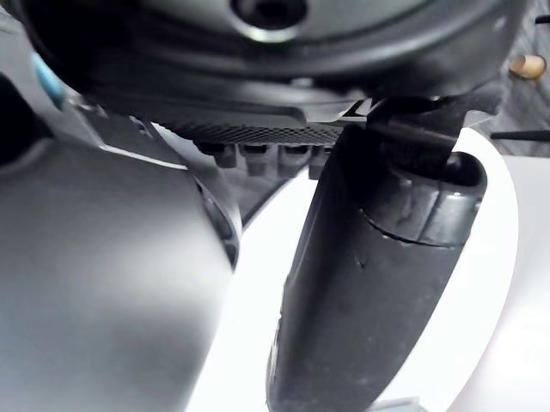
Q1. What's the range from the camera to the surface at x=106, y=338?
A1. 0.066m.

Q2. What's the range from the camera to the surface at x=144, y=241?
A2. 0.098m.

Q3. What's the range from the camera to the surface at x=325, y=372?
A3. 0.067m.

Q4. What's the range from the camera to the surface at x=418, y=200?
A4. 0.046m.

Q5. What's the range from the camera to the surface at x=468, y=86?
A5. 0.045m.

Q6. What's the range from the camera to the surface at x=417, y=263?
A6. 0.050m.

